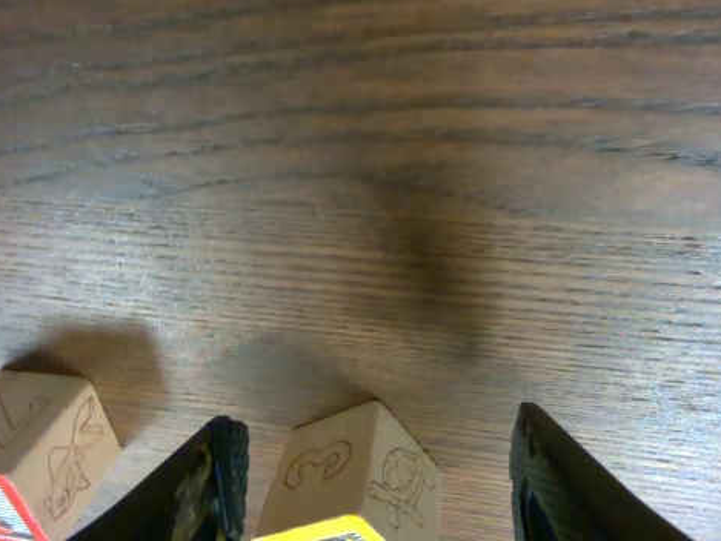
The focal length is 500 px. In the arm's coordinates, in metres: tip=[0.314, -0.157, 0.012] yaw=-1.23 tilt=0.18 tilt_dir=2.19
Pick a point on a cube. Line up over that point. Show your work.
Cube: at (3, 469)
Where the gripper would land: (375, 367)
Offset right in the picture ≈ -0.078 m
Offset up in the picture ≈ -0.018 m
Picture right, in the arm's axes = (cos(yaw), sin(yaw)) = (cos(-1.23), sin(-1.23)) = (0.334, -0.942)
Picture up, in the arm's axes = (-sin(yaw), cos(yaw)) = (0.942, 0.334)
Move = offset right · picture right + offset up · picture up = -0.078 · (0.334, -0.942) + (-0.018) · (0.942, 0.334) = (-0.043, 0.067) m
Target = tip + move = (0.314, -0.157) + (-0.043, 0.067) = (0.271, -0.090) m
Distance to move = √((-0.043)² + 0.067²) = 0.080 m
Lined up before moving (within 0.02 m)? 0.080 ≥ 0.02, so no
